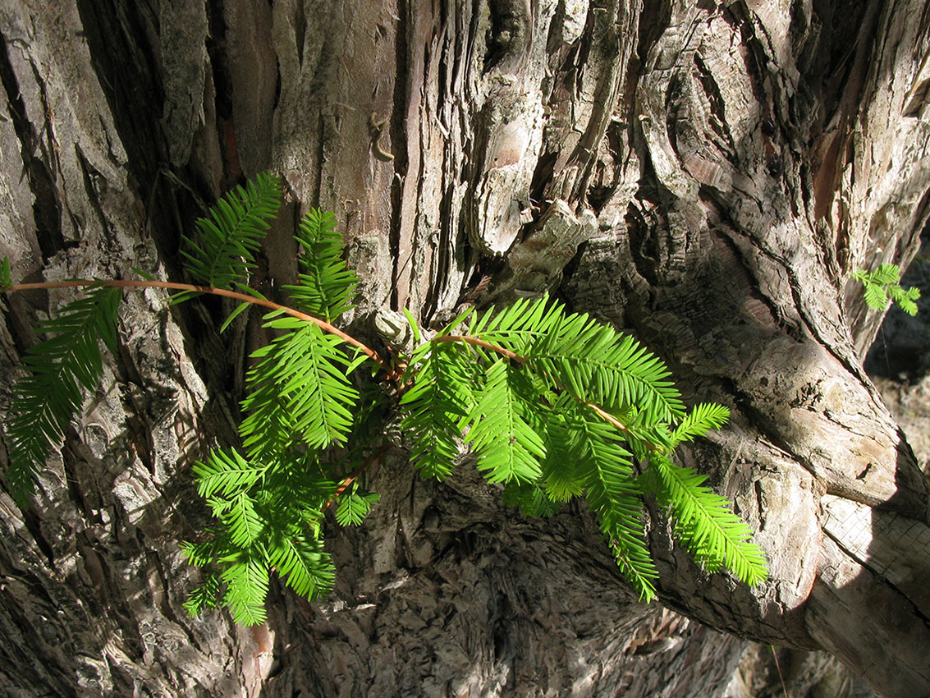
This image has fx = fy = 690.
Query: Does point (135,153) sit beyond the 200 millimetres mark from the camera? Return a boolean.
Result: true
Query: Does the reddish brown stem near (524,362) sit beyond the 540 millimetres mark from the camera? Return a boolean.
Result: false
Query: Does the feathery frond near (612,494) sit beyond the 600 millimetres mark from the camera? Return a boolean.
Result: false
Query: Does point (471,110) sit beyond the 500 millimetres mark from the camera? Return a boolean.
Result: false
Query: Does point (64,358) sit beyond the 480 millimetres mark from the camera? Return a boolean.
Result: false
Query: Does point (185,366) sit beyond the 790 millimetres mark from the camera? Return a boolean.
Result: false
